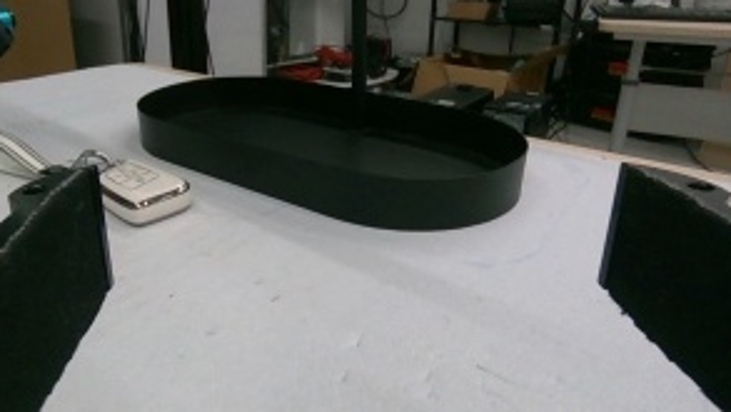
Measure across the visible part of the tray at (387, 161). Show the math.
True size ≈ 25.3 cm
Opposite edges: (140, 121), (519, 184)
Size in the image = sqrt((519 - 140)^2 + (184 - 121)^2) = 384 px
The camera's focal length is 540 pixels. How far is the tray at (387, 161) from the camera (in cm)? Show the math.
Distance from the camera = focal length * true size / size in the image = 540 * 25.3 / 384 = 35.6 cm
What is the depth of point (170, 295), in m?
0.23
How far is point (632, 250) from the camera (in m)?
0.08
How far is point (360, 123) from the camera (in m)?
0.44
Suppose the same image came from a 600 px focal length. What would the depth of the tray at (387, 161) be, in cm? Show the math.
Distance from the camera = focal length * true size / size in the image = 600 * 25.3 / 384 = 39.5 cm
